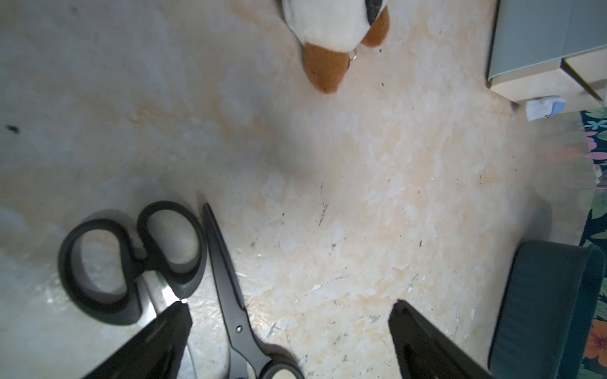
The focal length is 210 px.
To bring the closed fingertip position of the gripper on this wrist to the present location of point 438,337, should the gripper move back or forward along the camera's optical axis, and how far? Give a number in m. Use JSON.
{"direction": "back", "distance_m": 0.021}

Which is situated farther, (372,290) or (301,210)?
(372,290)

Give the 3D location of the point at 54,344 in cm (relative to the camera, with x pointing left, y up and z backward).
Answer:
(11.0, -6.6, -9.6)

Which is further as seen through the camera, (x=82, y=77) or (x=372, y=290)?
(x=372, y=290)

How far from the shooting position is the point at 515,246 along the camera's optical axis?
333 mm

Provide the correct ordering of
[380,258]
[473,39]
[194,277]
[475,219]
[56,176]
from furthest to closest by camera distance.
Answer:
[475,219], [473,39], [380,258], [194,277], [56,176]

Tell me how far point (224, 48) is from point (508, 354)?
0.50 meters

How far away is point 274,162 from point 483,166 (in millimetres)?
273

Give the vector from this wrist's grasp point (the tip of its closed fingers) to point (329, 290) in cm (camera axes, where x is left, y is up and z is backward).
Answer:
(-2.6, -2.3, -7.1)

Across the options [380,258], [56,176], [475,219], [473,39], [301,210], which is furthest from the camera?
[475,219]

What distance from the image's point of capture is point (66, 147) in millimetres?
91

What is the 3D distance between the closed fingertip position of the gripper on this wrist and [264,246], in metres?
0.05

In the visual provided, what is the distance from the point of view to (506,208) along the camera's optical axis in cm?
30.1

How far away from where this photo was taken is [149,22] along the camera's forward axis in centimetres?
9.9

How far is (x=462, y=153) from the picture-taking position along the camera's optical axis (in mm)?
233

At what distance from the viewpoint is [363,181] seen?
0.17m

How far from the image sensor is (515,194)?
1.015 feet

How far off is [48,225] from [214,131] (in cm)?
8.0

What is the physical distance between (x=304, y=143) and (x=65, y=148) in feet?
0.39

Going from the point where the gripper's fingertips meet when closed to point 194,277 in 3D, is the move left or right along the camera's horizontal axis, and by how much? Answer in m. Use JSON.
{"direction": "left", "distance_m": 0.056}

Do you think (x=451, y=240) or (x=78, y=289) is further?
(x=451, y=240)

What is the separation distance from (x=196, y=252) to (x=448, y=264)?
0.27 metres

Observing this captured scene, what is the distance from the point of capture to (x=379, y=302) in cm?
19.6

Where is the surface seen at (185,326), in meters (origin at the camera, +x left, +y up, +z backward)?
(0.046, -0.053, -0.088)

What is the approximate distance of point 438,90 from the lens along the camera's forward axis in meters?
0.20

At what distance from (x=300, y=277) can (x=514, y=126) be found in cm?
34.7

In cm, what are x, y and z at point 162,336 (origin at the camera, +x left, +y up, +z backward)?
(4.4, -4.6, -7.1)
